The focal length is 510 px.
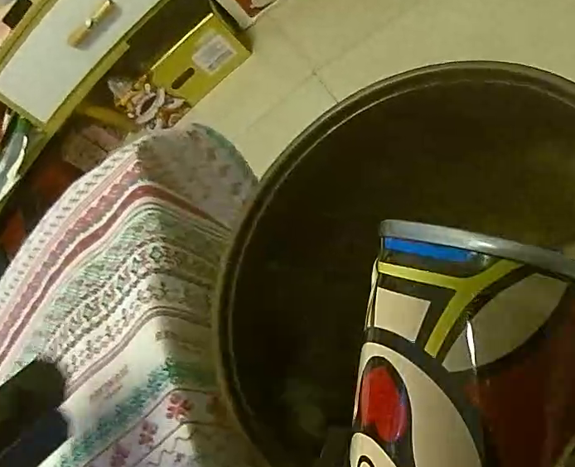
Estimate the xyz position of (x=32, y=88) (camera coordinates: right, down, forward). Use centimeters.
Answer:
(-55.6, -31.5, 96.2)

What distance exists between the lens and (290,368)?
0.313 m

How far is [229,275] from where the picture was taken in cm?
31.2

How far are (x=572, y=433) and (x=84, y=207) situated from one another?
16.67 inches

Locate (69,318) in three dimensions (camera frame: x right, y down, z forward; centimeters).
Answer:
(-16.8, 5.6, 35.9)

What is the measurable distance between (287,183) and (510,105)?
0.471 feet

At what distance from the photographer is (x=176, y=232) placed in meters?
0.366

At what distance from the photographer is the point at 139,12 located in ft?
3.105

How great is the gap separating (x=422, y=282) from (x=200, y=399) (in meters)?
0.222

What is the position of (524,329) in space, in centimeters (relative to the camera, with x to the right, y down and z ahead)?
(3.2, 1.3, 6.3)

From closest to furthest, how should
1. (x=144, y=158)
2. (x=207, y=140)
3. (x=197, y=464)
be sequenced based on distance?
1. (x=197, y=464)
2. (x=144, y=158)
3. (x=207, y=140)

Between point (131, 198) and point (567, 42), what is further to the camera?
point (567, 42)

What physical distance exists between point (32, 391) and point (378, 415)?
5.96 inches

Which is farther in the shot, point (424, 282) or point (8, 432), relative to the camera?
point (8, 432)

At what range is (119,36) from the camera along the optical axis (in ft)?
3.175

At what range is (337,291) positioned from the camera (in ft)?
1.139

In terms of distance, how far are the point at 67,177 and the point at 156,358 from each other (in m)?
1.053

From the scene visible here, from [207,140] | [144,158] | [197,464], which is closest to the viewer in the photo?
[197,464]

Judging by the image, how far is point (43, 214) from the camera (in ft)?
3.665

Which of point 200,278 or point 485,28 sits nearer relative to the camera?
point 200,278

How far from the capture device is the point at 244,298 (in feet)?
1.014

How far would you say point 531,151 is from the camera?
0.899ft

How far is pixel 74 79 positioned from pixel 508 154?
96.1 centimetres
